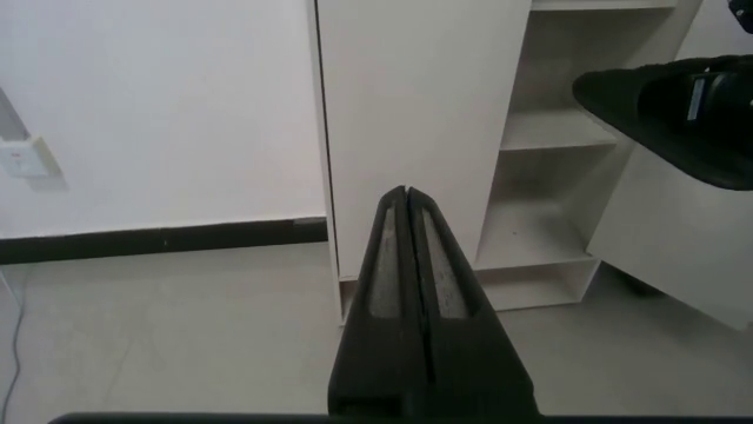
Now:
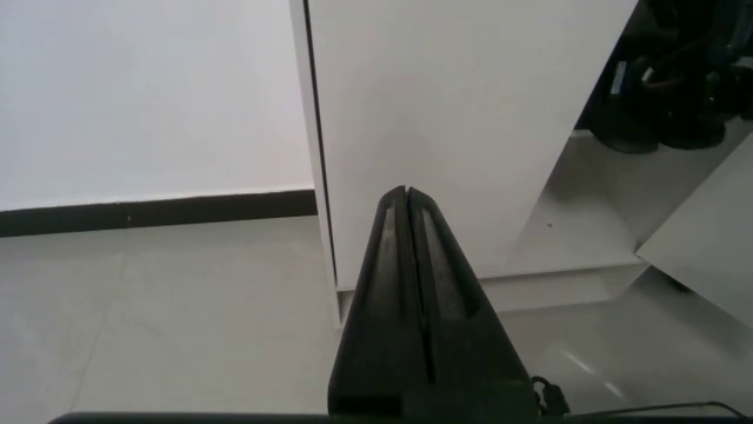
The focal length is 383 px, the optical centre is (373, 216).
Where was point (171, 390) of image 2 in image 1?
[198, 378]
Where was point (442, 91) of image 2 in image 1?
[411, 108]
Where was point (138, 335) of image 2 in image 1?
[170, 335]
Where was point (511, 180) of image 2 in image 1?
[468, 177]
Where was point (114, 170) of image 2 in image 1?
[161, 199]
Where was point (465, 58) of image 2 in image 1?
[423, 86]
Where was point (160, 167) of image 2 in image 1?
[198, 197]
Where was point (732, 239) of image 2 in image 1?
[645, 224]
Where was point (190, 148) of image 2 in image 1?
[223, 181]
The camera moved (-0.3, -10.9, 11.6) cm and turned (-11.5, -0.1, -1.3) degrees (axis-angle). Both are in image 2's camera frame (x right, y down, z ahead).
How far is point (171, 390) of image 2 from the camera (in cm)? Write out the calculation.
In image 1: (198, 378)
Lens distortion: small
With the camera's turn undone = (198, 378) rotated by (11.5, 0.1, 1.3) degrees = (207, 290)
Shift in y = 290 − 390 = -100 px
Pixels from centre = 290 − 216 = 74 px
Depth = (focal length × move down − pixels from centre × move ahead) / shift = (383 × (-10.9) − 74 × 11.6) / (-100) = (-4174.7 − 858.4) / (-100) = -5033.1 / (-100) = 50.3 cm
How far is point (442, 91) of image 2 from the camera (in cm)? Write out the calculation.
In image 1: (411, 108)
Lens distortion: small
With the camera's turn undone = (411, 108) rotated by (11.5, 0.1, 1.3) degrees = (418, 20)
Shift in y = 20 − 91 = -71 px
Pixels from centre = 20 − 216 = -196 px
Depth = (focal length × move down − pixels from centre × move ahead) / shift = (383 × (-10.9) − (-196) × 11.6) / (-71) = (-4174.7 − (-2273.6)) / (-71) = -1901.1 / (-71) = 26.8 cm
